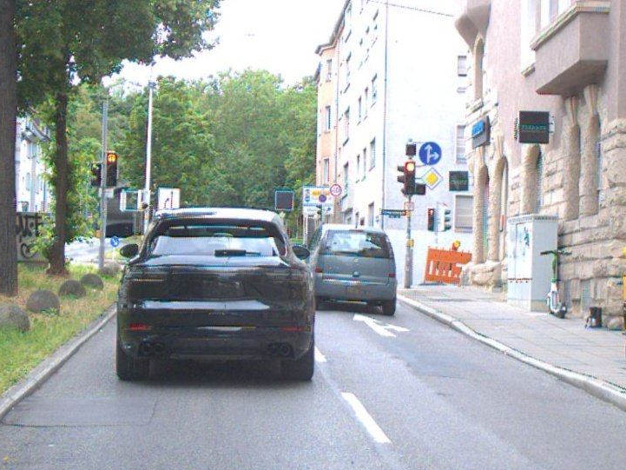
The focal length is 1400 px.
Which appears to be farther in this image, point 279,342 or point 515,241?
point 515,241

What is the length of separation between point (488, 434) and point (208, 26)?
19.4m

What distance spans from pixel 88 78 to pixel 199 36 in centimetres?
257

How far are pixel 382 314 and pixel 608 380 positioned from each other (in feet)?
35.5

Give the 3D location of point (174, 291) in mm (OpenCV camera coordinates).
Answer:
(-1299, 498, 13045)

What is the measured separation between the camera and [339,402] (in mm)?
12205

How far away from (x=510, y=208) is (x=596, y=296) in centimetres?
798

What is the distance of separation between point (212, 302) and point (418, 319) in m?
13.1

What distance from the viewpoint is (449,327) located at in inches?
943

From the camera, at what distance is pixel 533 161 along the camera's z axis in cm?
3113

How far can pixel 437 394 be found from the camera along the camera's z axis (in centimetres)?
1351

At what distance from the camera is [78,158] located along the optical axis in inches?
1174

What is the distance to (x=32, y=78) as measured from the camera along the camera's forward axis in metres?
24.3

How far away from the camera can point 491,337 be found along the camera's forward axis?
21.9 metres

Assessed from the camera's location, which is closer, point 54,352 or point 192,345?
point 192,345

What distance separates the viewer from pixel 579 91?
2658 cm

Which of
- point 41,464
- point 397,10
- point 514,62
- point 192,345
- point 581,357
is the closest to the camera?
point 41,464

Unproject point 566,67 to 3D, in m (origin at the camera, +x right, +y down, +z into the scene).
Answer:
(4.62, -2.91, 25.66)

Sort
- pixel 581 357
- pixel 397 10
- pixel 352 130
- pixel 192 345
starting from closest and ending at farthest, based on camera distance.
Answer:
1. pixel 192 345
2. pixel 581 357
3. pixel 397 10
4. pixel 352 130

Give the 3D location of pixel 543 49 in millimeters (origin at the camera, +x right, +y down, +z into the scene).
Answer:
(4496, -3439, 27397)

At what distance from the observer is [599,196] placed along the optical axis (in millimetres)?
25879

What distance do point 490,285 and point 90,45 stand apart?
483 inches
